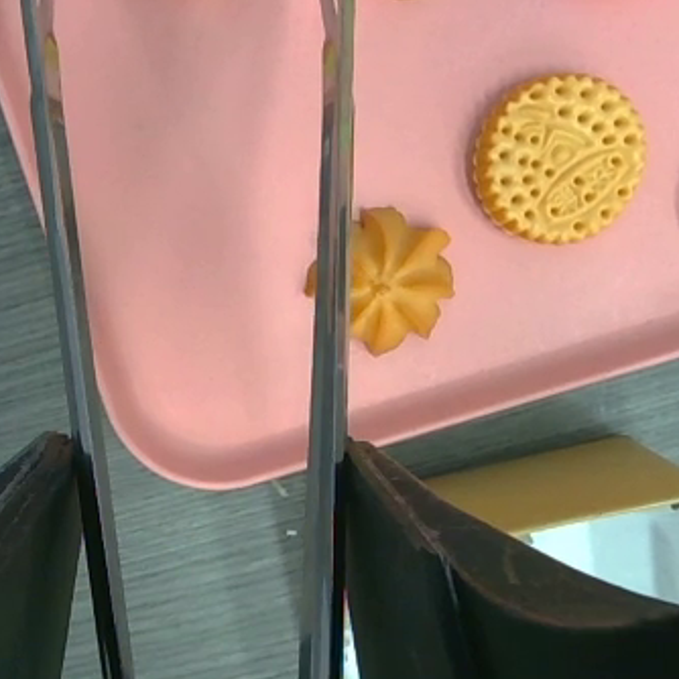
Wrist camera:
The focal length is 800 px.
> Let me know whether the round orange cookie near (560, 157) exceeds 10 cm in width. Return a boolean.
false
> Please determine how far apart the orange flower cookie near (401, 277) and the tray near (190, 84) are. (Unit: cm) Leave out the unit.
8.3
